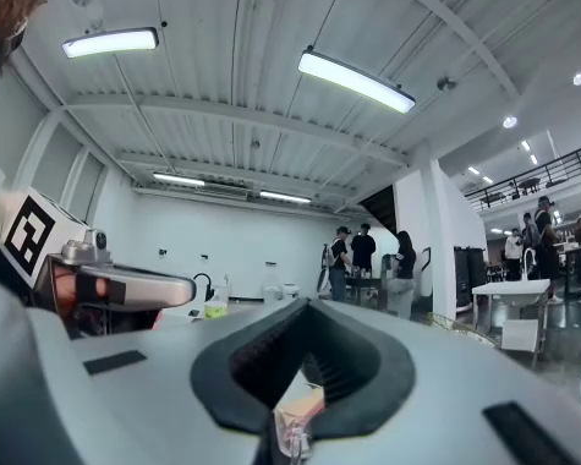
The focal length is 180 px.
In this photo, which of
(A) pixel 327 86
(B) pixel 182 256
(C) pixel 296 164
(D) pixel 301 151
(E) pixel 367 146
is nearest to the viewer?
(A) pixel 327 86

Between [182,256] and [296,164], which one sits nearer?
[296,164]

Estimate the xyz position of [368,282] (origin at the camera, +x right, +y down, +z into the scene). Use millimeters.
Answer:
(1332, 883, 2990)

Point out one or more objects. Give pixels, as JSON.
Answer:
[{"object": "cup", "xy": [292, 435]}]

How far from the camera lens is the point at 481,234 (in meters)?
3.254

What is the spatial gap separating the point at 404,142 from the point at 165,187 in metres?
5.400

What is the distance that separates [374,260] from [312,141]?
3584 millimetres

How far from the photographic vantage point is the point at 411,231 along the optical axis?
2798 millimetres

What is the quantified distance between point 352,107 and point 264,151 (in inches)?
64.18

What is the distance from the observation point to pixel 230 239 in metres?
4.585

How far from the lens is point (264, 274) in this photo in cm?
468.7

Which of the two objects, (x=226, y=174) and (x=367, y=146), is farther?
(x=226, y=174)

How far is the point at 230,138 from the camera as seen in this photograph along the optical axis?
104.30 inches

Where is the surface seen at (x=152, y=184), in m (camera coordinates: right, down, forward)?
(-3.722, -1.191, 4.301)

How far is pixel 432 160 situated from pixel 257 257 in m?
4.214

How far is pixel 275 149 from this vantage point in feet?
9.425

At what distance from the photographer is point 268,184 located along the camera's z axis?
149.09 inches

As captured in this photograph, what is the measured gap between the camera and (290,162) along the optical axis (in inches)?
126.31
